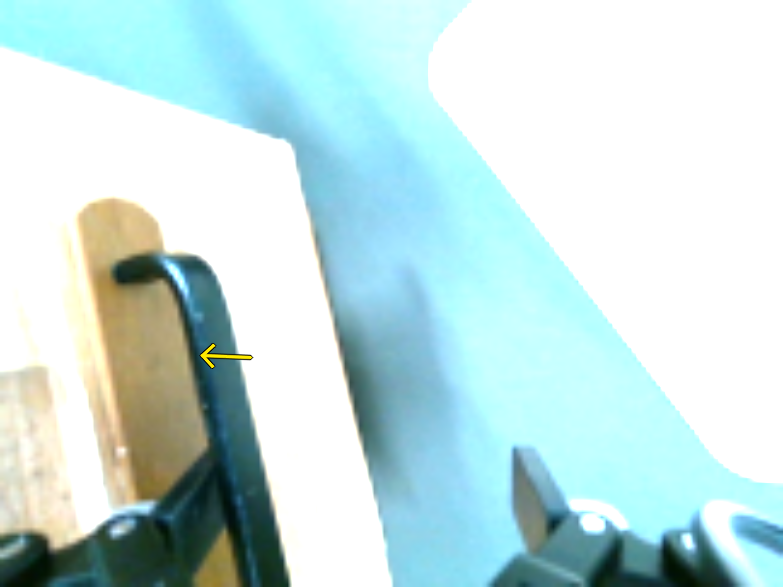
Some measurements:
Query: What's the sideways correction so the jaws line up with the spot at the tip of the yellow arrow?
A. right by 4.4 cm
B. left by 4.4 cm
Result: B.
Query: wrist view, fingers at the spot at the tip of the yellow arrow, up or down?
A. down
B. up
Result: B.
